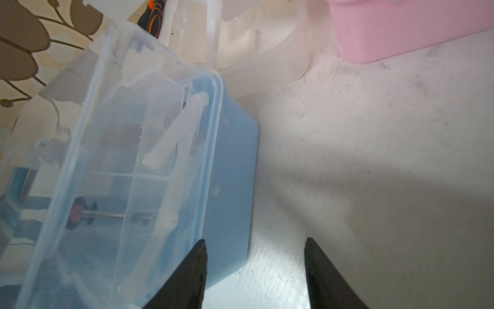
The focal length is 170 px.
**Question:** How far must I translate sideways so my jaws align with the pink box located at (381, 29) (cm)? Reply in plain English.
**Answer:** The lateral offset of the pink box from the gripper fingertips is 8.4 cm right.

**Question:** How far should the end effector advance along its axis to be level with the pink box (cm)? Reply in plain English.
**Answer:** The fingertips would draw level with the pink box after a forward move of 6.9 cm.

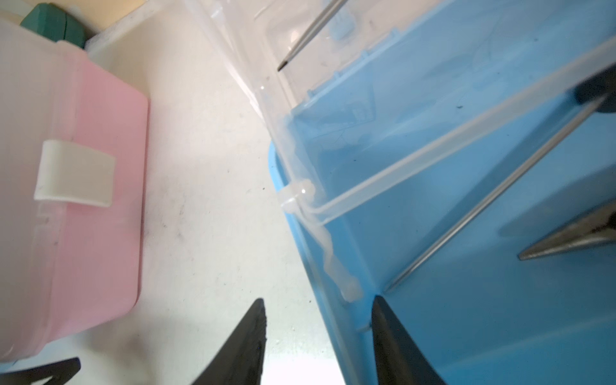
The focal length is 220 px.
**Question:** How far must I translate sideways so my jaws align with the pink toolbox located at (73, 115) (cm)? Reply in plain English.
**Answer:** The lateral offset of the pink toolbox from the gripper fingertips is 21.7 cm left.

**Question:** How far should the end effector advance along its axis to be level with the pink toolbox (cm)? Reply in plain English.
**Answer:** The fingertips would draw level with the pink toolbox after a forward move of 14.0 cm.

